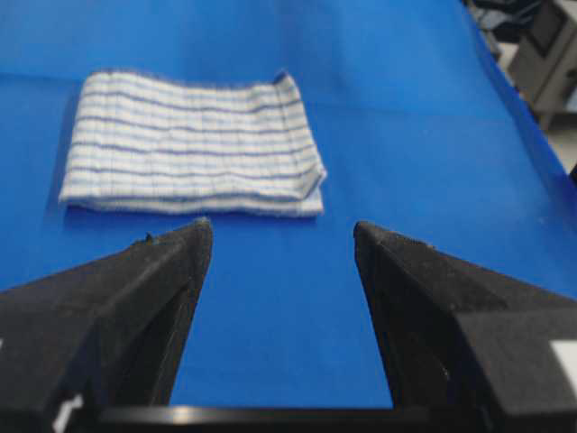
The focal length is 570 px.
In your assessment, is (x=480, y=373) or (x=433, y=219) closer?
(x=480, y=373)

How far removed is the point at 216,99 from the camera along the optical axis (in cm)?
47.8

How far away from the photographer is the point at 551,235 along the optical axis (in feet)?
1.453

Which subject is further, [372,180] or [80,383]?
[372,180]

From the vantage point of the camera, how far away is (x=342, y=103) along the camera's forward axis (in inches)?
20.35

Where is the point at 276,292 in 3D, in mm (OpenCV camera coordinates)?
(-1, 50, 363)

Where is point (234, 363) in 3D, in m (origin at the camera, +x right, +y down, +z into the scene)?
(-0.025, 0.085, 0.325)

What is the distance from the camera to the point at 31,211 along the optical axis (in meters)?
0.372

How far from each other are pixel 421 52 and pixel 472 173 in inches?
7.31

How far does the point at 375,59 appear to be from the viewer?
57.9cm

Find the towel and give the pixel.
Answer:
(270,171)

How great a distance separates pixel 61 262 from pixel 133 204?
0.063m

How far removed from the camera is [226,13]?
0.591 meters

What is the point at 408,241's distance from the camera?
0.137 metres

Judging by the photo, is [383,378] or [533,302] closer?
[533,302]

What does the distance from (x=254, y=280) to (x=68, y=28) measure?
0.319 m

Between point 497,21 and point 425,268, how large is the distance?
2297 millimetres

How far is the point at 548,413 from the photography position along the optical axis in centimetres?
7.9
